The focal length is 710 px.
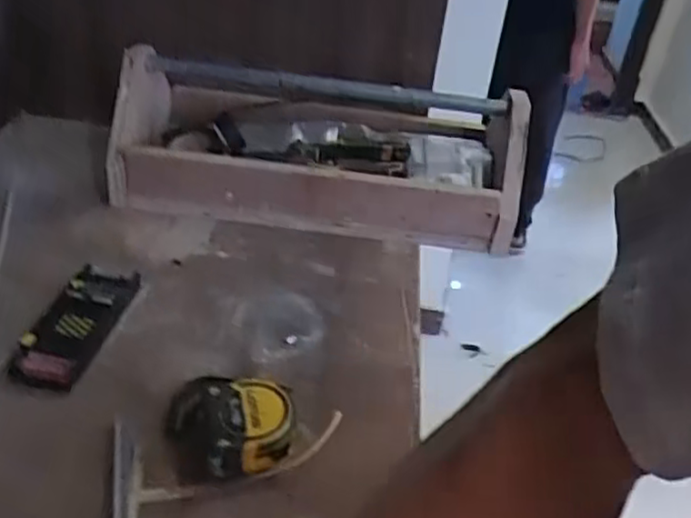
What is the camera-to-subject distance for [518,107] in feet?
2.533

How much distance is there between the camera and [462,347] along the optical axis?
2055 mm

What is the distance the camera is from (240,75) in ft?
2.597

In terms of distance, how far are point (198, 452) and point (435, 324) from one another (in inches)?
62.27

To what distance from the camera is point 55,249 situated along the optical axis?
2.383 feet

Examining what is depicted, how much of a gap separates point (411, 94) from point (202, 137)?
0.241m

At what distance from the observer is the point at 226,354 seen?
614 millimetres

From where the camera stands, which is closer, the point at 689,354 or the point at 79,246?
the point at 689,354

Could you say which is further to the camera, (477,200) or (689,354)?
(477,200)

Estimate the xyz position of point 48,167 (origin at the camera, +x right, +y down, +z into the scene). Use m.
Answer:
(-0.323, -0.099, 0.768)

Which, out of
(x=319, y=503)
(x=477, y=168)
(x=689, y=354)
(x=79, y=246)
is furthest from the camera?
(x=477, y=168)

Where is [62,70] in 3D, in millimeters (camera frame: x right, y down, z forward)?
(-339, -226, 845)

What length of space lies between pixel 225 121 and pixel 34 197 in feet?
0.717

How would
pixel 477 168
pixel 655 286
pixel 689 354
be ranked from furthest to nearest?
pixel 477 168, pixel 655 286, pixel 689 354

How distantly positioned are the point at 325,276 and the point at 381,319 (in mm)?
81

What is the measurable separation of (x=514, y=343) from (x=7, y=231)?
163.3 cm

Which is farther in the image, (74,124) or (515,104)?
(74,124)

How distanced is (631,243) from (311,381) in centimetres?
35.2

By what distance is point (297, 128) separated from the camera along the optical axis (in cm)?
81.0

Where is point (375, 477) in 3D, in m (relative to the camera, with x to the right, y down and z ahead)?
(0.021, 0.155, 0.500)

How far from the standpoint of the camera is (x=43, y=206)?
746mm

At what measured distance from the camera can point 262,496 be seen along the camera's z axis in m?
0.482

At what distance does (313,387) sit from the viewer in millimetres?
579
